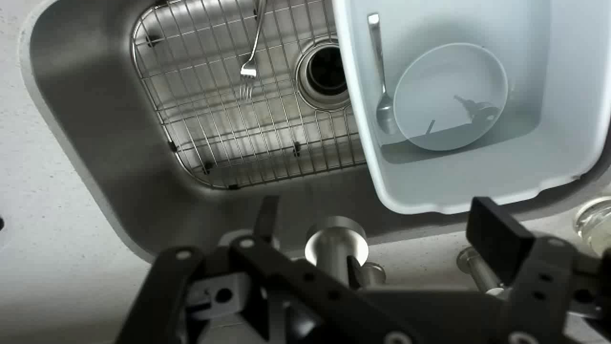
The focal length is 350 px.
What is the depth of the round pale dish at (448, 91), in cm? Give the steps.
Actual size: about 17.5 cm
Edge pixels: (425, 51), (474, 140)
Size in the image = sqrt((474 - 425)^2 + (140 - 51)^2) = 102 px
Distance = focal length * actual size / size in the image = 350 * 17.5 / 102 = 60.0 cm
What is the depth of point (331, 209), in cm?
61.1
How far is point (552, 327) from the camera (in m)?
0.072
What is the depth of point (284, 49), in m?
0.603
